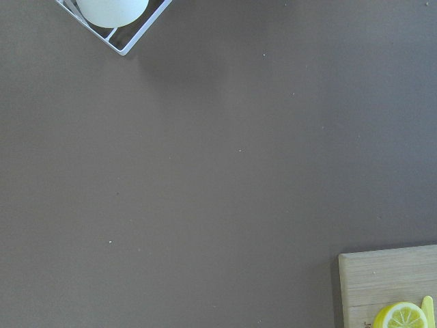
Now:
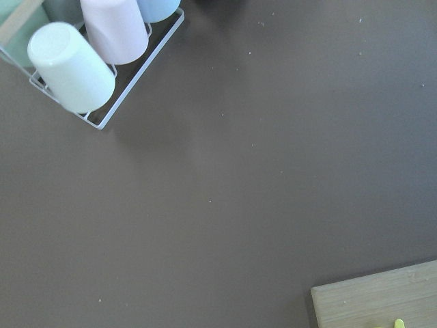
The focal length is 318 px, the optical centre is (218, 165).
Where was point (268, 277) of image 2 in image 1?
[295, 238]
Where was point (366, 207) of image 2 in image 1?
[409, 175]
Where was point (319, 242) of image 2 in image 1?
[353, 207]
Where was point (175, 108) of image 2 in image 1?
[210, 41]
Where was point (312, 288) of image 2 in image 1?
[340, 255]
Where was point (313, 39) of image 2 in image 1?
out of view
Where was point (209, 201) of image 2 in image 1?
[239, 150]
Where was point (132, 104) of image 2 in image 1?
[162, 30]
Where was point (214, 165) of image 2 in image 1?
[249, 111]
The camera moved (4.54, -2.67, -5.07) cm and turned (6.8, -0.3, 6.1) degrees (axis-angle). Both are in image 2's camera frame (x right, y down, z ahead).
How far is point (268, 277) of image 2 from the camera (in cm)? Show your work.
Same point in image 1: (295, 238)
Lens distortion: small
Corrected for the turn = (295, 238) rotated by (-6.8, 0.3, -6.1) degrees = (309, 270)
Parallax in x = 309 - 268 = 41 px
Pixels from centre = 309 - 218 = 91 px
Depth = (focal length * move right - pixels from centre * move ahead) / parallax = (318 * 4.54 - 91 * (-5.07)) / 41 = (1443.72 - (-461.37)) / 41 = 1905.09 / 41 = 46.5 cm
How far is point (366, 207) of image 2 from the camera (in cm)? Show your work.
Same point in image 1: (409, 175)
Lens distortion: small
Corrected for the turn = (409, 175) rotated by (-6.8, 0.3, -6.1) degrees = (415, 192)
Parallax in x = 415 - 366 = 49 px
Pixels from centre = 415 - 218 = 197 px
Depth = (focal length * move right - pixels from centre * move ahead) / parallax = (318 * 4.54 - 197 * (-5.07)) / 49 = (1443.72 - (-998.79)) / 49 = 2442.51 / 49 = 49.8 cm
